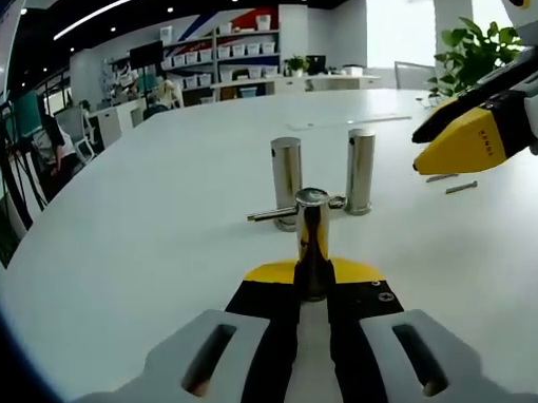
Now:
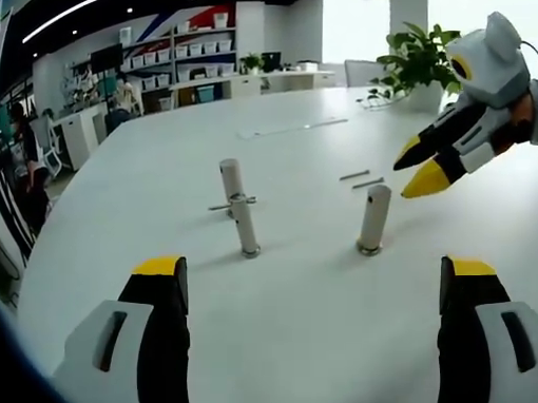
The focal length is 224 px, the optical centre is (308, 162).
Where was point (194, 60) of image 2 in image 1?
[237, 61]
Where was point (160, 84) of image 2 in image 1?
[202, 84]
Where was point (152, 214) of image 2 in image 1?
[166, 214]
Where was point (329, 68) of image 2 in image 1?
[375, 72]
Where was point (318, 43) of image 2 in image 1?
[362, 48]
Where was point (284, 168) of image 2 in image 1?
hidden
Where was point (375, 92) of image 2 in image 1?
[435, 90]
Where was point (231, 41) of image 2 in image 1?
[275, 44]
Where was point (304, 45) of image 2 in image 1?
[349, 50]
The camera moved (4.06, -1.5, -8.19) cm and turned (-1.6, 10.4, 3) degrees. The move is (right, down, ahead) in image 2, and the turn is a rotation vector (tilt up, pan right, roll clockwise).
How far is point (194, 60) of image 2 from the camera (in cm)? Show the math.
Same point in image 1: (237, 61)
Lens distortion: too large to triangulate
Depth ≈ 427.5 cm
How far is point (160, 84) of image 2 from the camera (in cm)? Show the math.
Same point in image 1: (202, 84)
Lens distortion: too large to triangulate
Depth ≈ 404.5 cm
